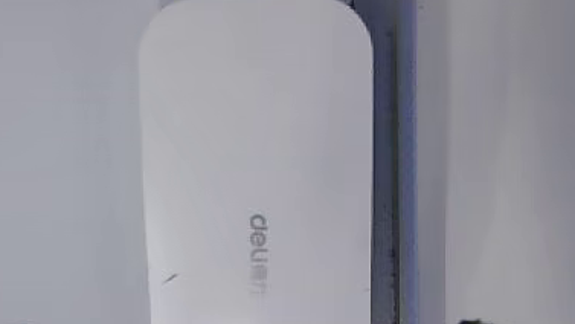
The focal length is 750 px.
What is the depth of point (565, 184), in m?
0.24
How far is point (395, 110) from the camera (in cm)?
22.8
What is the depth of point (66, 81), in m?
0.23
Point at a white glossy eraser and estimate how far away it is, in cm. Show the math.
Position in the image: (255, 83)
Opposite edges: (147, 226), (369, 226)
Size in pixels = 369 − 147 = 222 px
Real size ≈ 6.1 cm
Distance from the camera = focal length × real size / size in pixels = 750 × 6.1 / 222 = 20.6 cm
